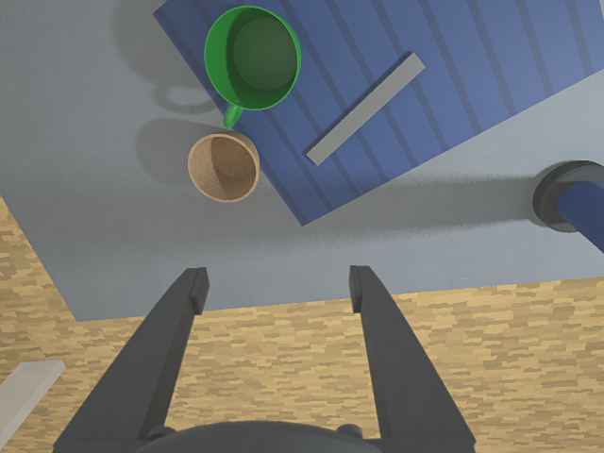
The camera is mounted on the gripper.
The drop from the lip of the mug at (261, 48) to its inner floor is 8 cm.
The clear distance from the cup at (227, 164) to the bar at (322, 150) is 6 cm.
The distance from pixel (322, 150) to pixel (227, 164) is 12 cm.
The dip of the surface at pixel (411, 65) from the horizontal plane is 0 deg.
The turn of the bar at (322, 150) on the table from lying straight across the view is 45 deg.
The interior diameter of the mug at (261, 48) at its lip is 9 cm.
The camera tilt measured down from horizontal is 61 deg.
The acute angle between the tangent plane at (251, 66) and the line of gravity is 90 deg.
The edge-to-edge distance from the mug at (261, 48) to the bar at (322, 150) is 7 cm.
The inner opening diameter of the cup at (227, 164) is 8 cm.
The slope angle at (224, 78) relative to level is 87 deg.
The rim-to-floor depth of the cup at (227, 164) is 5 cm.
